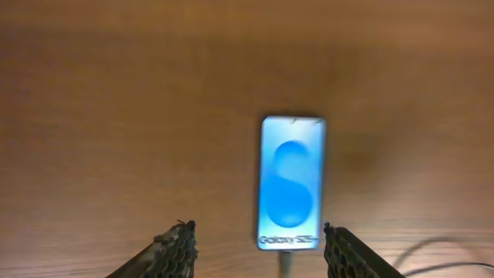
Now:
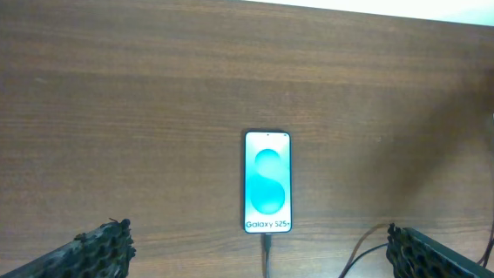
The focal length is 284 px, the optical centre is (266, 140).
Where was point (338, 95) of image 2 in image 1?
[396, 63]
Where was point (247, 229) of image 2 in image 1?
[261, 246]
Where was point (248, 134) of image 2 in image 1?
[267, 120]
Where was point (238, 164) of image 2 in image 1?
[251, 160]
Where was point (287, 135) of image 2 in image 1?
[320, 122]
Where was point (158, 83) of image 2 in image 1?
[137, 42]
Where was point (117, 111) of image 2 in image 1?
[81, 85]
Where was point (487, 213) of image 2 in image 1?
out of view
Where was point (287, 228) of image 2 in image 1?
[313, 245]
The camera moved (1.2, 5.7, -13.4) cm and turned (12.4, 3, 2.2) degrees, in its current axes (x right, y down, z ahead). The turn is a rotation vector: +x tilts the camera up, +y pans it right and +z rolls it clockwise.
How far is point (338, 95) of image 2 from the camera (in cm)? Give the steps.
Same point in image 1: (396, 63)
Lens distortion: small
Corrected for the turn = (396, 63) rotated by (-12.4, -3, -2.2) degrees = (373, 123)
Disparity in x = 373 - 338 = 35 px
Pixels from centre = 373 - 266 = 107 px
Depth = (focal length * move right - pixels from centre * move ahead) / disparity = (284 * 1.2 - 107 * (-13.4)) / 35 = (340.8 - (-1433.8)) / 35 = 1774.6 / 35 = 50.7 cm
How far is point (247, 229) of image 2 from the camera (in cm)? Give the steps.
Same point in image 1: (261, 246)
Lens distortion: small
Corrected for the turn = (261, 246) rotated by (-12.4, -3, -2.2) degrees = (250, 324)
Disparity in y = 324 - 229 = 95 px
Pixels from centre = 324 - 140 = 184 px
Depth = (focal length * move down - pixels from centre * move ahead) / disparity = (284 * 5.7 - 184 * (-13.4)) / 95 = (1618.8 - (-2465.6)) / 95 = 4084.4 / 95 = 43.0 cm
